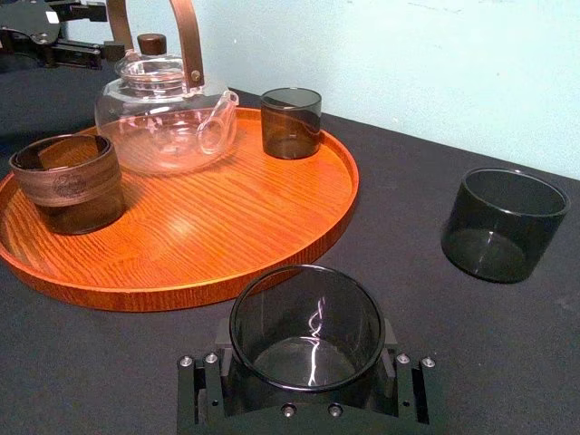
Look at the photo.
Point to the tray. Don't guess: give "N/A" if it isn't shown. -> (227, 227)
Estimate, in the real 3D scene, the distance from point (169, 420) to point (152, 313). In m, please. No need to be exact. Reply in plain English. -> Around 0.07 meters, point to point.
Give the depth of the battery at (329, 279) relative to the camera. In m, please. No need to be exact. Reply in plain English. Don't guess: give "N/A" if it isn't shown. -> N/A
Which object lies further away from the lens, point (304, 245) or point (515, 112)? Reply in plain English. -> Point (515, 112) is more distant.
